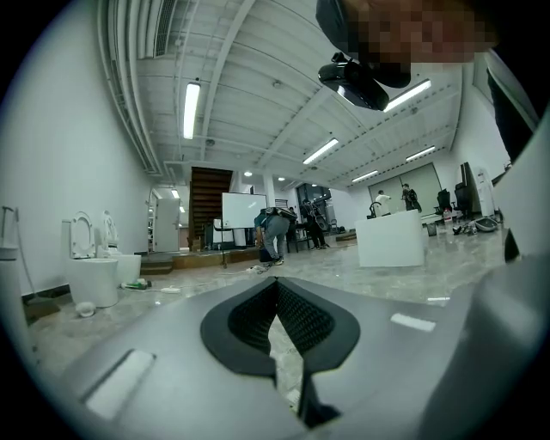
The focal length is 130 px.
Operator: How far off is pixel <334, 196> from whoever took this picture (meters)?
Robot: 6.39 metres
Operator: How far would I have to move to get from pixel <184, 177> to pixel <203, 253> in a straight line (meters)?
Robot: 2.46 metres
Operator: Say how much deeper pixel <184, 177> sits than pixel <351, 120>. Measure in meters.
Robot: 1.15 metres
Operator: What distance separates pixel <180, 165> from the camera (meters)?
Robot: 2.92 metres
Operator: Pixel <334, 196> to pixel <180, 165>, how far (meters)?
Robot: 6.67 metres
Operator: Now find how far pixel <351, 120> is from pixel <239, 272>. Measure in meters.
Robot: 3.90 metres
